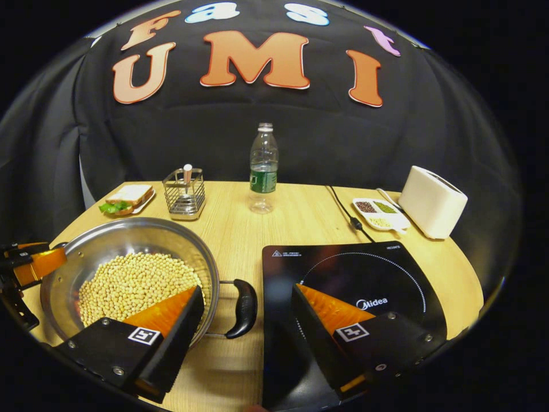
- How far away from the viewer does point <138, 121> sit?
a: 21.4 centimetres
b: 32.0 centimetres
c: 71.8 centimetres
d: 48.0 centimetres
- d
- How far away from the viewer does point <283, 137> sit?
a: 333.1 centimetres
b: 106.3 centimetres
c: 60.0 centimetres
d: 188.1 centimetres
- c
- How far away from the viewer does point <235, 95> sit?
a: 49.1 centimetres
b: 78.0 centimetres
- a
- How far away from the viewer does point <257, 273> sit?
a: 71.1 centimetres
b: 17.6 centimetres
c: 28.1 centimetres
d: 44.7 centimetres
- c
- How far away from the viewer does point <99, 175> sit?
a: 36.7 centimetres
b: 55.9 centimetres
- b
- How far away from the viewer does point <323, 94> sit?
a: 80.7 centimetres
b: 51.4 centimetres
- b
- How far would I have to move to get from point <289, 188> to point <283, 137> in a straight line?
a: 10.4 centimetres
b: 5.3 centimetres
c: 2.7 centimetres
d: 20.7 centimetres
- d
